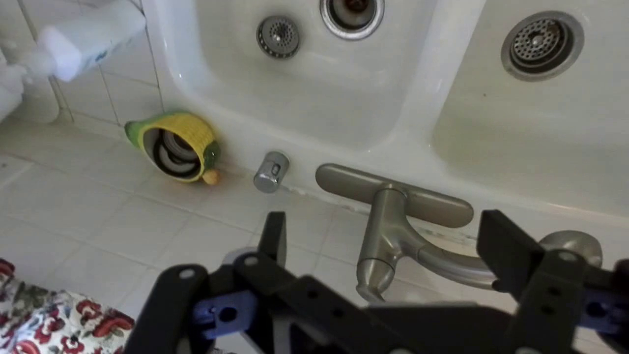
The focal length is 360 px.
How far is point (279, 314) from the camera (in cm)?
9.3
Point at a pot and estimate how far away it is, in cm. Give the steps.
Location: (191, 129)
Opposite edges: (169, 175), (174, 111)
Size in pixels = √((174 − 169)² + (175 − 111)²) = 64 px
Actual size ≈ 10.8 cm
Depth = focal length × actual size / size in pixels = 360 × 10.8 / 64 = 60.8 cm
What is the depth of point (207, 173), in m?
0.607
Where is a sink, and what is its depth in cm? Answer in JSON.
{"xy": [444, 83], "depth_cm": 42.1}
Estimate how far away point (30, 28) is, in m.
0.589
